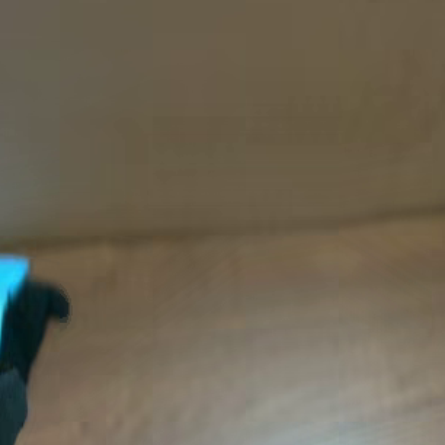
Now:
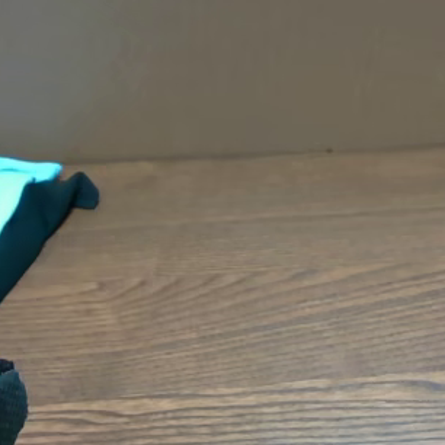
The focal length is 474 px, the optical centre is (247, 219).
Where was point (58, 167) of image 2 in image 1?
[27, 265]
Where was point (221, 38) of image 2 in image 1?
[175, 160]
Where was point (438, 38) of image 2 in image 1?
[374, 152]
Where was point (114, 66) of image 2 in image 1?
[73, 182]
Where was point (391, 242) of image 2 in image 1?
[316, 364]
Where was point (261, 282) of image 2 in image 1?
[211, 419]
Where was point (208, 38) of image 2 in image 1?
[162, 161]
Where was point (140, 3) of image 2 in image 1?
[96, 139]
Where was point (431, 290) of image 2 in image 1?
[339, 424]
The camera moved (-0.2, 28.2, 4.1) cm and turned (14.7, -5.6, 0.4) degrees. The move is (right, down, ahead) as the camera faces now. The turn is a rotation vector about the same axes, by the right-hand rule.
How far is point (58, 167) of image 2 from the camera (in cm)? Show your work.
Match in image 1: (27, 265)
Lens distortion: small
With the camera's turn undone = (27, 265) rotated by (-14.7, 5.6, -0.4) degrees = (71, 391)
Parallax in y = 391 - 167 = 224 px
Pixels from centre = 391 - 219 = 172 px
Depth = (focal length * move down - pixels from centre * move ahead) / parallax = (474 * 28.2 - 172 * 4.1) / 224 = (13366.8 - 705.2) / 224 = 12661.6 / 224 = 56.5 cm
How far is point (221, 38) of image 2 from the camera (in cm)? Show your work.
Match in image 1: (175, 160)
Lens distortion: small
With the camera's turn undone = (175, 160) rotated by (-14.7, 5.6, -0.4) degrees = (222, 283)
Parallax in y = 283 - 38 = 245 px
Pixels from centre = 283 - 219 = 64 px
Depth = (focal length * move down - pixels from centre * move ahead) / parallax = (474 * 28.2 - 64 * 4.1) / 245 = (13366.8 - 262.4) / 245 = 13104.4 / 245 = 53.5 cm
